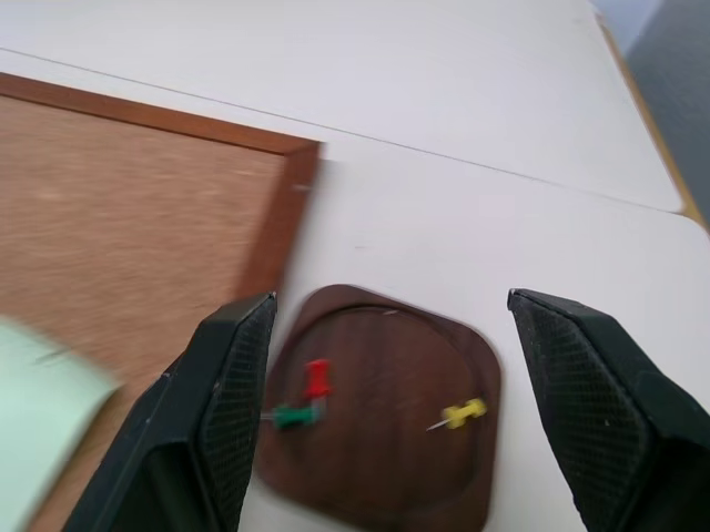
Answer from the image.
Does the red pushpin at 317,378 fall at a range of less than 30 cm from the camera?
yes
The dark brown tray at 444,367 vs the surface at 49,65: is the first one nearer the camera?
yes
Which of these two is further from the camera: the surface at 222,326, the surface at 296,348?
the surface at 296,348
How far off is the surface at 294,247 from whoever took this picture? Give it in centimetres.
19.9 cm
